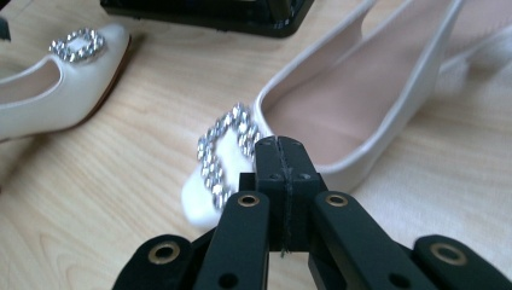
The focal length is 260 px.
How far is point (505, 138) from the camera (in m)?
0.137
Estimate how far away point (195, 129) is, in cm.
20.6
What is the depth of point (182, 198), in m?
0.176
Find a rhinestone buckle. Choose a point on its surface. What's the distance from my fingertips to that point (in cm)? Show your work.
Where the fingertips would meet: pixel (276, 160), depth ~ 11.2 cm
Rhinestone buckle: pixel (77, 47), depth ~ 23.3 cm
Forward = object depth - fingertip depth = 23.3 - 11.2 = 12.1 cm
Right of the fingertips ~ -16.8 cm
Down from the fingertips ~ -9.3 cm
Straight-line distance = sqrt(forward**2 + right**2 + down**2) = sqrt(12.1**2 + (-16.8)**2 + (-9.3)**2) = 22.7 cm
